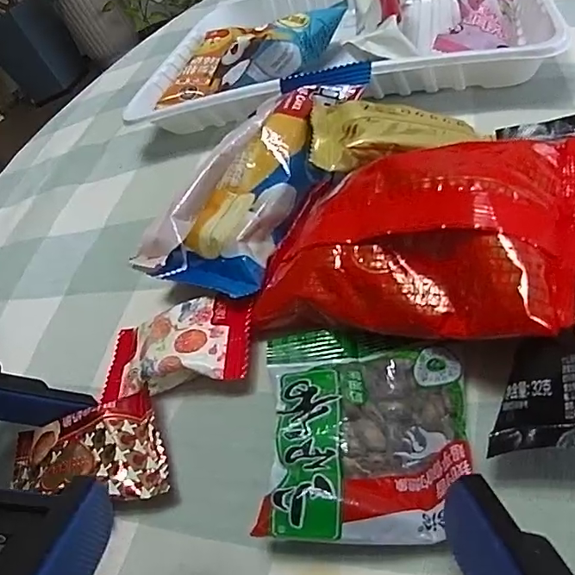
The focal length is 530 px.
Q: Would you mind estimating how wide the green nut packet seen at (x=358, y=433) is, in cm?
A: About 5.6 centimetres
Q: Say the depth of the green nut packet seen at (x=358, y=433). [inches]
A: About 5.7 inches
